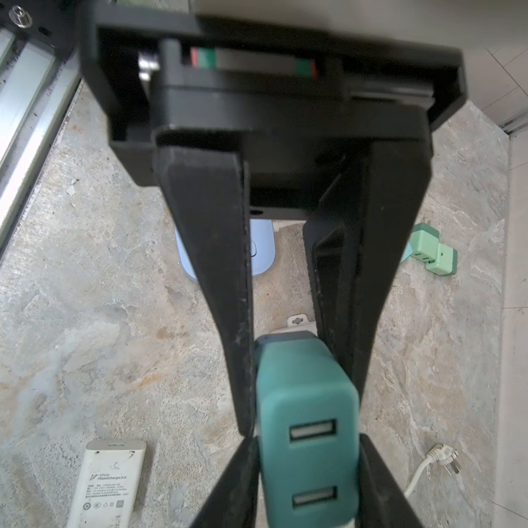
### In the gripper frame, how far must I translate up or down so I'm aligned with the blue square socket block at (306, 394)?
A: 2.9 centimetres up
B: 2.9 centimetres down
A

